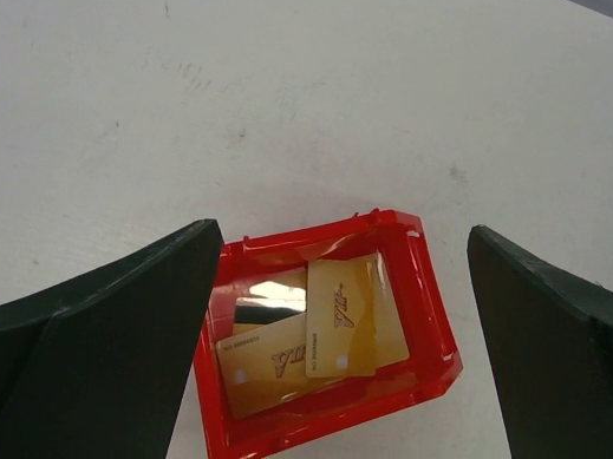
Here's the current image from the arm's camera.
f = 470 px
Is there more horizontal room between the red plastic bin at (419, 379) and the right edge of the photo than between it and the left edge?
No

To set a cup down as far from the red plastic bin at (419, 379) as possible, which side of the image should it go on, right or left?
Left

